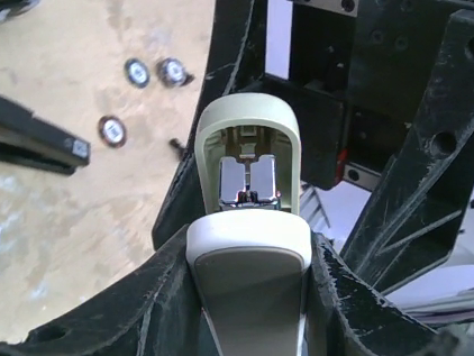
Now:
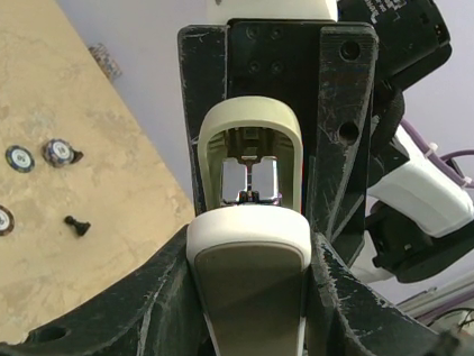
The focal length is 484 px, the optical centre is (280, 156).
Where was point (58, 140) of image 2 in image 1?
[174, 60]
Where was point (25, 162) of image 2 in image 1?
[141, 77]
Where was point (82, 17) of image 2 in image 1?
out of view
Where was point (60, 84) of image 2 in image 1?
[179, 2]
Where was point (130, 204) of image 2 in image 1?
hidden
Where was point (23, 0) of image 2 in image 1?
out of view
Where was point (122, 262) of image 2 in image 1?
hidden
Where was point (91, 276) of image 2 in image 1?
hidden
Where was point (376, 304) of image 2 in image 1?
on the gripper
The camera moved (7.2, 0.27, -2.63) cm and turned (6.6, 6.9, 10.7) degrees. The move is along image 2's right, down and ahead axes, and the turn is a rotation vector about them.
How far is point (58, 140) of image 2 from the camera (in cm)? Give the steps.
Match in image 1: (174, 60)
Lens distortion: small
Corrected for the turn = (174, 60) rotated by (-6.6, -6.9, -10.7) degrees = (102, 141)
Parallax in x = 102 - 58 = 44 px
Pixels from centre = 102 - 280 = -178 px
Depth = (focal length × move right - pixels from centre × move ahead) / parallax = (484 × 7.2 - (-178) × (-2.63)) / 44 = (3484.8 - 468.14) / 44 = 3016.66 / 44 = 68.6 cm
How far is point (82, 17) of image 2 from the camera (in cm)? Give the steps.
Match in image 1: out of view, so can't triangulate
Estimated depth ≈ 91.8 cm
